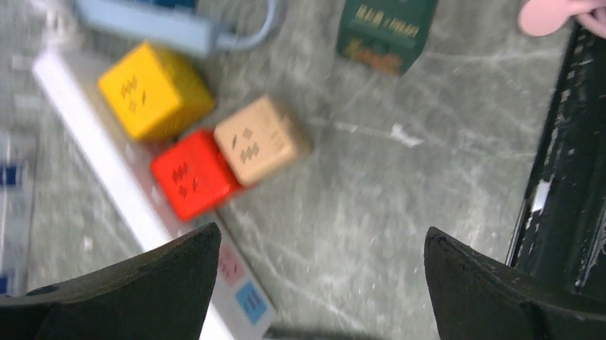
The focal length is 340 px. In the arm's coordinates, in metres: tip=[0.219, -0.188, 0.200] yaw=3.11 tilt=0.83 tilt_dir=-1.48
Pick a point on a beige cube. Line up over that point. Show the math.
Beige cube: pixel (260, 138)
Spot straight below the gripper: (354, 197)
Error right in the image ≈ -0.072 m
Error up in the image ≈ 0.052 m
Image right, in the arm's axes = (cos(yaw), sin(yaw)) = (cos(3.11), sin(3.11)) = (-1.000, 0.032)
Image up, in the arm's axes = (-sin(yaw), cos(yaw)) = (-0.032, -1.000)
Move = error right × image right + error up × image up = -0.072 × (-1.000, 0.032) + 0.052 × (-0.032, -1.000) = (0.070, -0.054) m
Target = tip + move = (0.219, -0.188) + (0.070, -0.054) = (0.289, -0.242) m
Distance to move = √(0.070² + (-0.054)²) = 0.088 m
Lined up already (within 0.02 m)? 0.088 ≥ 0.02, so no
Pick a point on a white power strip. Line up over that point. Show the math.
White power strip: pixel (68, 71)
Spot straight below the gripper: (354, 197)
Error right in the image ≈ -0.224 m
Error up in the image ≈ 0.103 m
Image right, in the arm's axes = (cos(yaw), sin(yaw)) = (cos(3.11), sin(3.11)) = (-1.000, 0.032)
Image up, in the arm's axes = (-sin(yaw), cos(yaw)) = (-0.032, -1.000)
Move = error right × image right + error up × image up = -0.224 × (-1.000, 0.032) + 0.103 × (-0.032, -1.000) = (0.221, -0.110) m
Target = tip + move = (0.219, -0.188) + (0.221, -0.110) = (0.440, -0.298) m
Distance to move = √(0.221² + (-0.110)²) = 0.247 m
Lined up already (within 0.02 m)? 0.247 ≥ 0.02, so no
